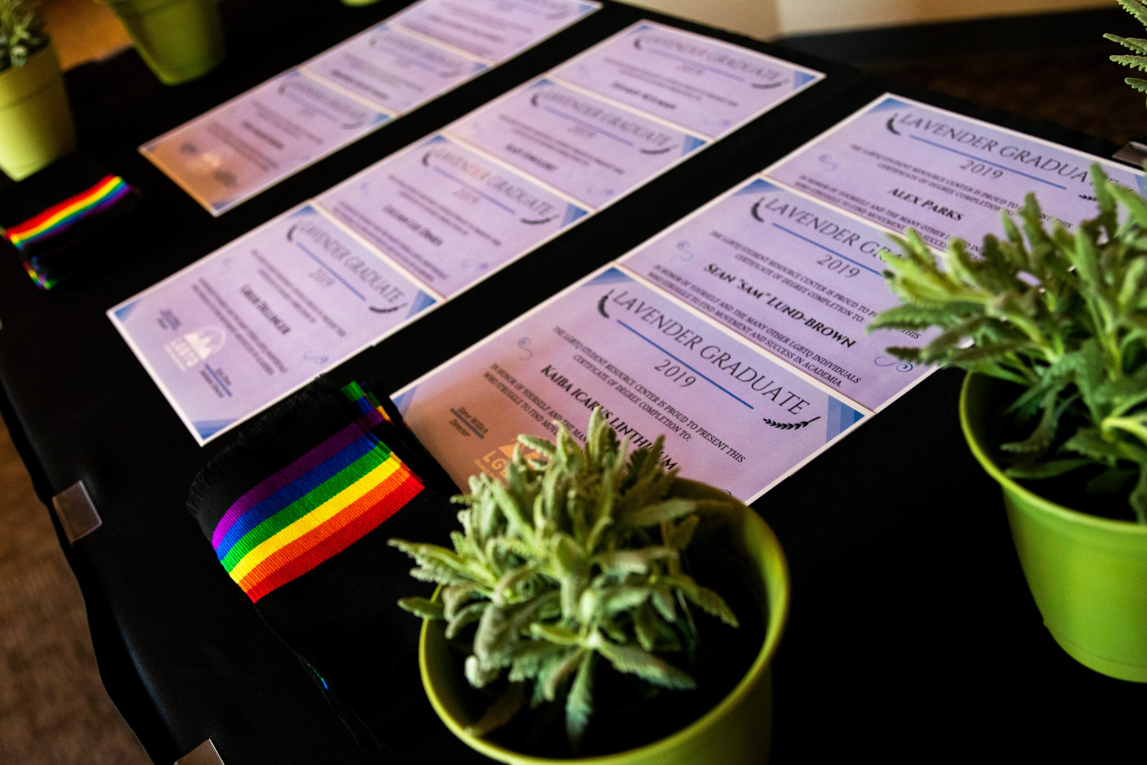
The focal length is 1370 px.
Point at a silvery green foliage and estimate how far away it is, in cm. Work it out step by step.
Position in the image: (572, 571)
Edges: (466, 667), (676, 478)
Apparent size = √((676 - 466)² + (667 - 478)²) = 283 px
Real size ≈ 14.5 cm
Depth = focal length × real size / apparent size = 1370 × 14.5 / 283 = 70.2 cm
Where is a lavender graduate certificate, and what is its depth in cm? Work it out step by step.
Position in the image: (631, 388)
Edges: (400, 391), (861, 415)
Apparent size = √((861 - 400)² + (415 - 391)²) = 462 px
Real size ≈ 34.3 cm
Depth = focal length × real size / apparent size = 1370 × 34.3 / 462 = 101.7 cm
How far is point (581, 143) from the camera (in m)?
1.30
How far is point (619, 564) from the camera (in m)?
0.68
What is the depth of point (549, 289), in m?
1.13
